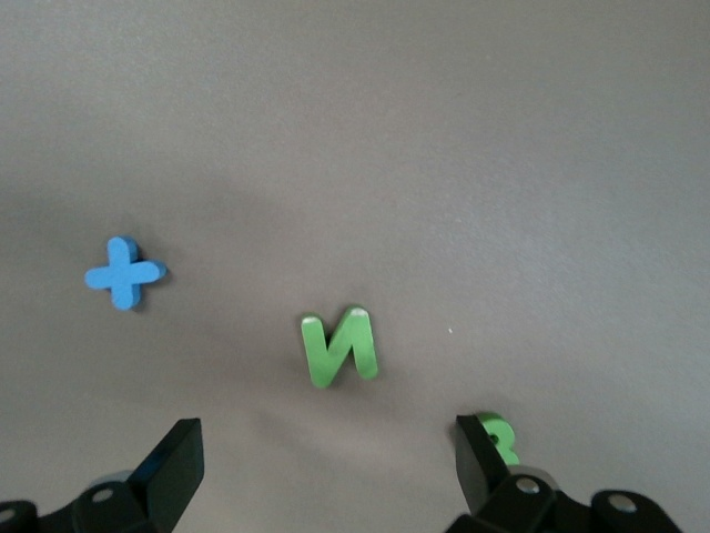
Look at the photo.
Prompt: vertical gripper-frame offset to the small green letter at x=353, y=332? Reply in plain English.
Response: Go 2.8 centimeters up.

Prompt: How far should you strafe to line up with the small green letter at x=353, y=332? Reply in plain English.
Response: Roughly 0.9 centimeters right for the small green letter at x=353, y=332.

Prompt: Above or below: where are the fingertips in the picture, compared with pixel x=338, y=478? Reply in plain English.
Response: In the picture, the fingertips are above pixel x=338, y=478.

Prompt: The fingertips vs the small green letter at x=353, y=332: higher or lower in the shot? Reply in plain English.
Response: The fingertips are lower in the shot.

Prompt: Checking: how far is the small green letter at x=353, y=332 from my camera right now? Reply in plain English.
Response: 18.9 centimeters.

